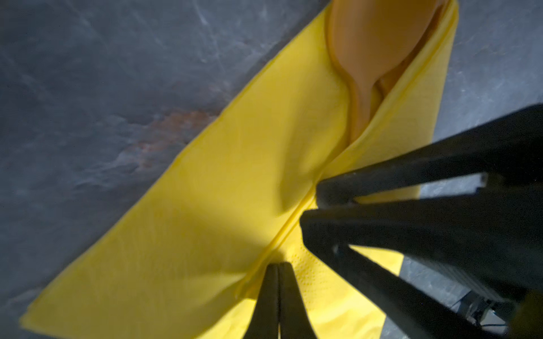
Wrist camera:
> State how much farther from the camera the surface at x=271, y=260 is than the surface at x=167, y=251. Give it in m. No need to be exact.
Roughly 0.02 metres farther from the camera.
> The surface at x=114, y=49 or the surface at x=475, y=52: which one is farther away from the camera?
The surface at x=475, y=52 lies farther out.
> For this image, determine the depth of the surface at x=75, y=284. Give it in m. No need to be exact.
0.06 metres or so.
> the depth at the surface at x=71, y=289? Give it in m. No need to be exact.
Looks like 0.06 metres.
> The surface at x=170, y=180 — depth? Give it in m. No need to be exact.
It's roughly 0.06 metres from the lens.
